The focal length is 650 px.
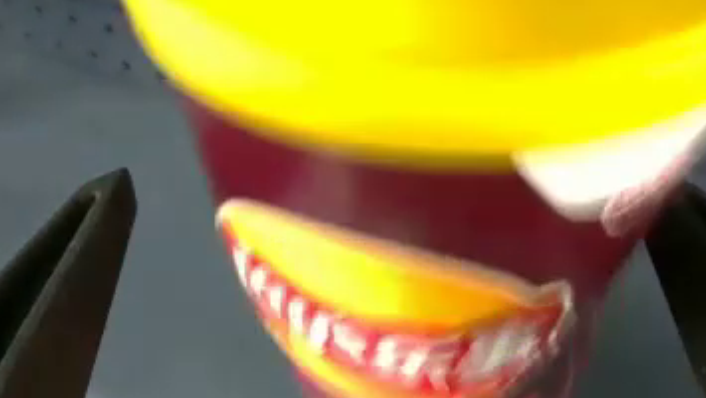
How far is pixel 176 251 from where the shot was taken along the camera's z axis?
0.939 feet

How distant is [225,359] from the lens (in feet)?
0.83

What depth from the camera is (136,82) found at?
1.138ft

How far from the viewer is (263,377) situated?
0.25 metres

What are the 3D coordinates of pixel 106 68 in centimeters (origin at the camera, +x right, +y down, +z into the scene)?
(-13.3, -7.0, 35.0)

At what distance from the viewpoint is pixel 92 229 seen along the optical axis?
103 millimetres

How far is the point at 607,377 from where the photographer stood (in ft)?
0.79

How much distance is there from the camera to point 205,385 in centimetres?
24.7

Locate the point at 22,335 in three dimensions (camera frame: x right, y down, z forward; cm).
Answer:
(-4.2, 1.7, 8.2)

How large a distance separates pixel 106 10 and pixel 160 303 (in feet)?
0.49

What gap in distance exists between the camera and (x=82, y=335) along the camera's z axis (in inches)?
3.91

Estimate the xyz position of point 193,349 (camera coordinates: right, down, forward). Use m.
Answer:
(-0.063, 0.059, 0.256)

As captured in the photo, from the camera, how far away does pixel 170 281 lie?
277 mm
